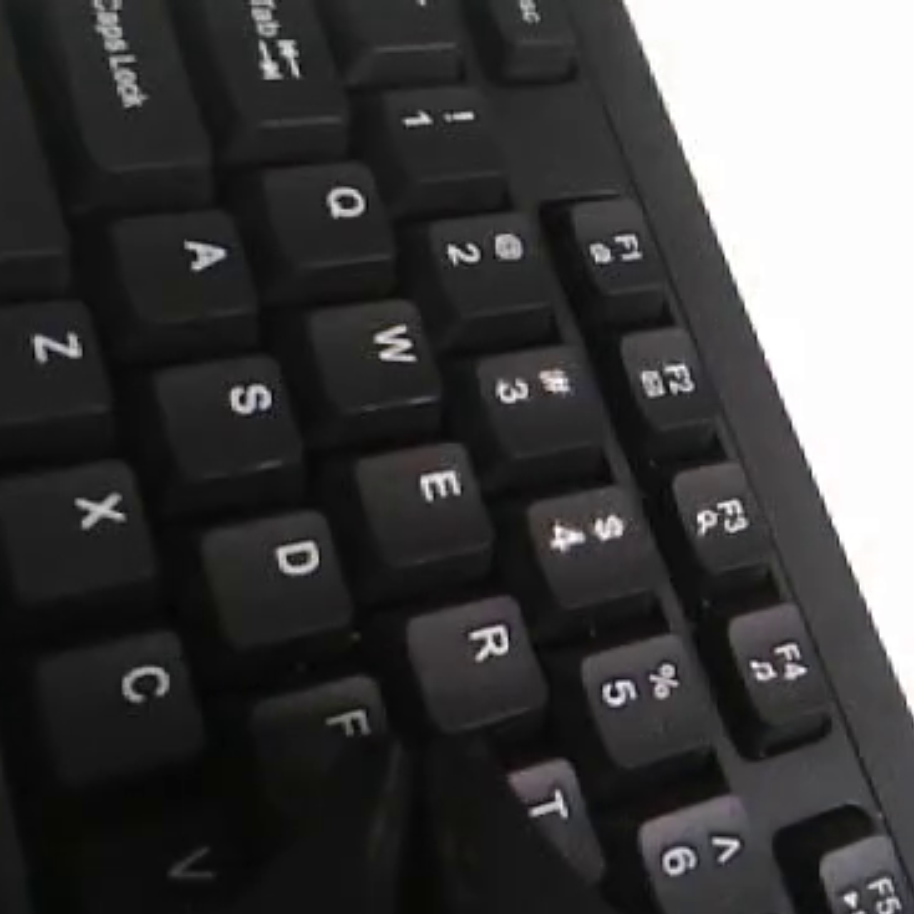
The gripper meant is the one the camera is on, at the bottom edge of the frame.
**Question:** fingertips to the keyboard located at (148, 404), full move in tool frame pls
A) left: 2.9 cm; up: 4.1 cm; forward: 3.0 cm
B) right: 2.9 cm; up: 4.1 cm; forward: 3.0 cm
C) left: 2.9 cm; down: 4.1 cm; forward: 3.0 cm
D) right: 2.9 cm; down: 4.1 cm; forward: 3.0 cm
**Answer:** A) left: 2.9 cm; up: 4.1 cm; forward: 3.0 cm

